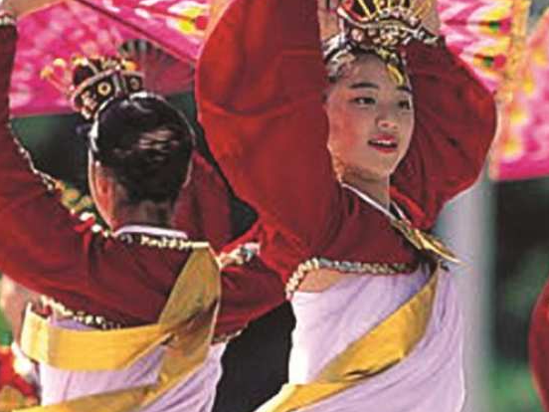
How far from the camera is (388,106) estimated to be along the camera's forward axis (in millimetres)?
9006

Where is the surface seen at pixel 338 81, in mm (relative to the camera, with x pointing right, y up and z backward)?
(103, 200, -9054)

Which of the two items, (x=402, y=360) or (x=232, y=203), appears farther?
(x=232, y=203)

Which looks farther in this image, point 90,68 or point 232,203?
point 232,203

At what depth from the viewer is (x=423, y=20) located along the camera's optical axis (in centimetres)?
949

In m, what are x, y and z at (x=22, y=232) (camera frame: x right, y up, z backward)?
(-0.43, -0.05, -9.68)

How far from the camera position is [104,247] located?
9816 mm

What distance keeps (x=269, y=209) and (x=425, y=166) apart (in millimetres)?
989

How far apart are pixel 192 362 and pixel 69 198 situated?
94 cm

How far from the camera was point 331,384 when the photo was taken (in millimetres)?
8804

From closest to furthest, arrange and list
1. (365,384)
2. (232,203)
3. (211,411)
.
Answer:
(365,384) < (211,411) < (232,203)

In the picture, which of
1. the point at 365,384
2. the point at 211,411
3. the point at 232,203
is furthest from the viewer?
the point at 232,203

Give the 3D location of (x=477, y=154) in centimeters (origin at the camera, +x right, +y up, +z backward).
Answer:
(35, 9, -964)

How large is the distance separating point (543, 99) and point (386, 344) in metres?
4.61

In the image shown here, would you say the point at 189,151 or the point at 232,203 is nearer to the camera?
the point at 189,151

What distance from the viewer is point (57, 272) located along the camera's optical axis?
9.73 metres

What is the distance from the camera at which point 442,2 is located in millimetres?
10498

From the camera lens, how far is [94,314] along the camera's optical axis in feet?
32.5

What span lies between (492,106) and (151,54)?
214cm

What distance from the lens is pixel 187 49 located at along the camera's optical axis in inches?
417

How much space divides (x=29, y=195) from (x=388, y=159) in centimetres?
95

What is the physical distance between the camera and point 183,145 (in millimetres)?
10064

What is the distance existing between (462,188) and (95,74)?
0.96 metres
